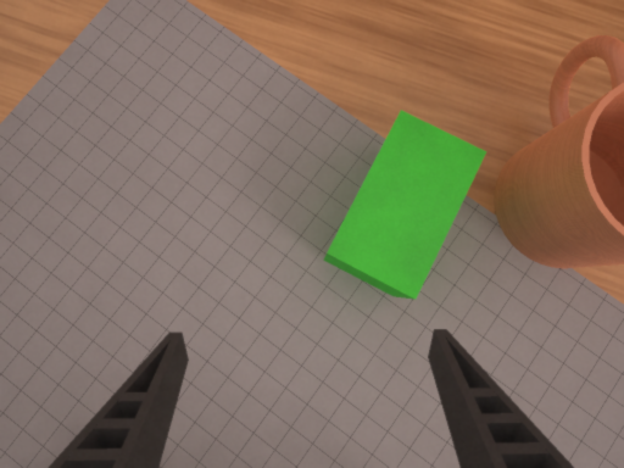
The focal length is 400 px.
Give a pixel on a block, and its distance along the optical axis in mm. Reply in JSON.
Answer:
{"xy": [405, 207], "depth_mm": 197}

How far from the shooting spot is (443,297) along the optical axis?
0.797 feet

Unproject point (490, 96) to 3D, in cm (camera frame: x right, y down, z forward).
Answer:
(11.8, -9.0, 26.1)

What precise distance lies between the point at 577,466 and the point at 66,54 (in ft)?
1.340

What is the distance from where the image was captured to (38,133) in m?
0.256

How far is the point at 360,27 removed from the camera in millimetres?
267

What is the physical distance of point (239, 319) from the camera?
0.241 meters

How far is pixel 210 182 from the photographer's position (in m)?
0.252

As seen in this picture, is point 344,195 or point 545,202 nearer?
point 545,202

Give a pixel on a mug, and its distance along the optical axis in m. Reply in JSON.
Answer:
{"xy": [558, 178], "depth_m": 0.185}

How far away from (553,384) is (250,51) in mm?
283

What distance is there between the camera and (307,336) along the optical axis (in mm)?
240

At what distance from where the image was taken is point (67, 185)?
0.826 ft

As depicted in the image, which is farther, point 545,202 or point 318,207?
point 318,207

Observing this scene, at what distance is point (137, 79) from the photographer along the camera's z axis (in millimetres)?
261

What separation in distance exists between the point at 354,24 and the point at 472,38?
0.080 metres

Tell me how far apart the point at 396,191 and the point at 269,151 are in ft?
0.313

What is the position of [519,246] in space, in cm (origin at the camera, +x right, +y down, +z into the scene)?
(12.7, 0.8, 24.1)
